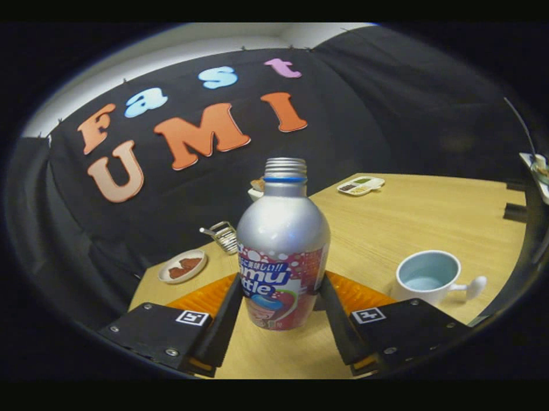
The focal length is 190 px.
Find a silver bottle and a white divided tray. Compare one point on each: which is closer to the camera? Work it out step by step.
Silver bottle: pixel (282, 248), depth ~ 10.3 cm
White divided tray: pixel (360, 185), depth ~ 57.9 cm
Comparison: 10.3 < 57.9
Answer: silver bottle
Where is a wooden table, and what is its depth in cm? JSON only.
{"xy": [421, 218], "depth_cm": 31.1}
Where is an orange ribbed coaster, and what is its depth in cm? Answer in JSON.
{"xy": [208, 294], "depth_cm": 10.4}
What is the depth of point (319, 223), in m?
0.112
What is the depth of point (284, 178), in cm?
11.2
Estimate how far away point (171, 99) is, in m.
0.579
